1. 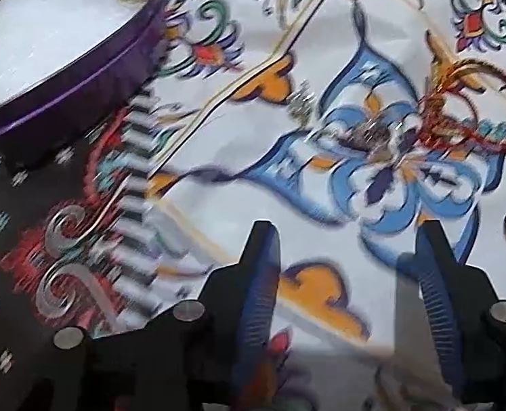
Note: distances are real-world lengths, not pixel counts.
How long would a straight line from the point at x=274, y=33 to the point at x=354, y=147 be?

6.4 cm.

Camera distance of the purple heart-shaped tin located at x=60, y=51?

14.5 cm.

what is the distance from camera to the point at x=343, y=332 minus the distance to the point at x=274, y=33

-5.0 cm.

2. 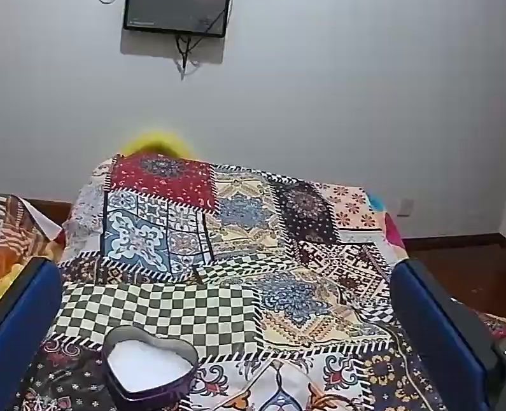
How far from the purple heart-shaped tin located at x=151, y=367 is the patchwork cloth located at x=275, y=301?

18.6 cm.

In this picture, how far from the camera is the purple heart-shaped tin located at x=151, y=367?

37.0 cm.

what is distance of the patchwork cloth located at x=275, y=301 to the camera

49.5 cm.

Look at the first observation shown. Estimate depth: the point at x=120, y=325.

11.8 cm.

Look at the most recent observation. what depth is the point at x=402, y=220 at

198.8 cm.

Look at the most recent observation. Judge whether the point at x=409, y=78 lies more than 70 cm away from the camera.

Yes.

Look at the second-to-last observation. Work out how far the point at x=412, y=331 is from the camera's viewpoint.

12.4 cm.

